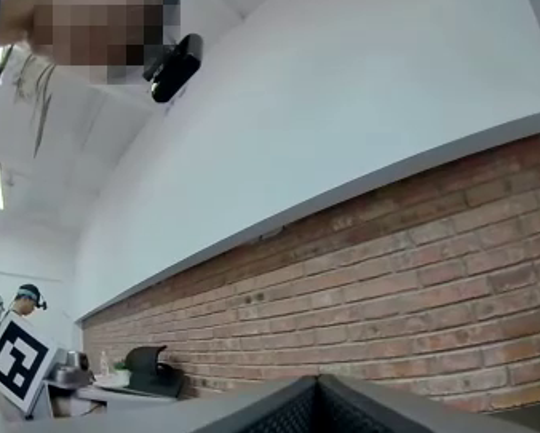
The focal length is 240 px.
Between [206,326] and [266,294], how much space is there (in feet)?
1.397

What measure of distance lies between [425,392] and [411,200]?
538 mm

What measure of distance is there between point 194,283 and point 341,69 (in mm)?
1178

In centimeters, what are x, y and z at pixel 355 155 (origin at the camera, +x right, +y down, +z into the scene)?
(22.7, -17.1, 62.9)

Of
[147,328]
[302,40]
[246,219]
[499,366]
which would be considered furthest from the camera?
[147,328]

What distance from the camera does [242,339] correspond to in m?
0.916

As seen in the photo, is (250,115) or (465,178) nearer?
(465,178)

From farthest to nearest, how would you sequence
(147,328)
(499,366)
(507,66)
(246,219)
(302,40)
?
(147,328), (302,40), (246,219), (507,66), (499,366)

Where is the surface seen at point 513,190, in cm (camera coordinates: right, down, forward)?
(60.7, -9.4, 43.0)

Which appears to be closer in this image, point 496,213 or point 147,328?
point 496,213

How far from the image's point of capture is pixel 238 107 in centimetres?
113.0

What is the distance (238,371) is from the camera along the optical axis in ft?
2.899

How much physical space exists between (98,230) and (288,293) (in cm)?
305.5

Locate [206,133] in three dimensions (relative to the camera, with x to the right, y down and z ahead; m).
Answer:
(-0.336, -0.438, 1.280)

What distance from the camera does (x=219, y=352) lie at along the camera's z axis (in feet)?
3.251

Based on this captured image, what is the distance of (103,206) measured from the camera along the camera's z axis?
2964 mm

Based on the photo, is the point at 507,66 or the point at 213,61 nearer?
the point at 507,66

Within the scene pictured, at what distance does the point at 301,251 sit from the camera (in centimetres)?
83.6

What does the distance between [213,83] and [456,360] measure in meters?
1.765

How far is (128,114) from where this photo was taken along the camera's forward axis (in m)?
2.206

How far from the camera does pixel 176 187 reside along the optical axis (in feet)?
4.457

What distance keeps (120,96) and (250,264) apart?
2055 mm

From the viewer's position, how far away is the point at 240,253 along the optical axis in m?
1.054
